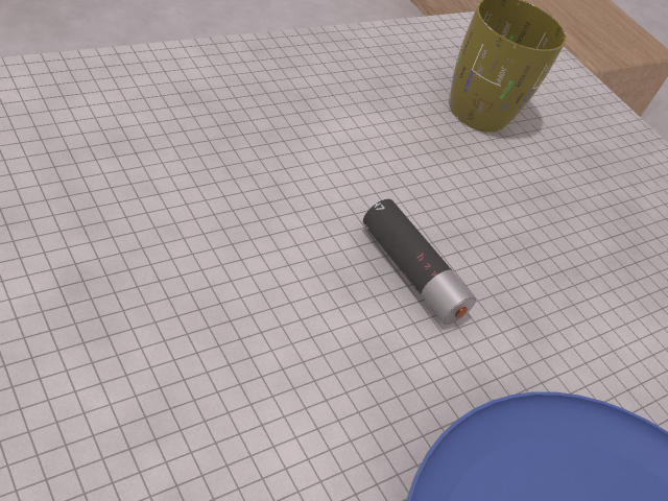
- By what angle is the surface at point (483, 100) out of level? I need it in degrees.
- 81°
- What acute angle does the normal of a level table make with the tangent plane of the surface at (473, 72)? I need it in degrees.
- 5°
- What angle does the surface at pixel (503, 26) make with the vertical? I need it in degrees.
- 2°
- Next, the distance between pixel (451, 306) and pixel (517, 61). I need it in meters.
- 0.16 m
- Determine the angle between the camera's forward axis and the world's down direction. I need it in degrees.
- 45°
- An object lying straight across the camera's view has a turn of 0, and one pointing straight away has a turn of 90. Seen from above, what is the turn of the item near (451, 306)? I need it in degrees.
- 56°
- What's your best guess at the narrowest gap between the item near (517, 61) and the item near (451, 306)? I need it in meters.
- 0.10 m
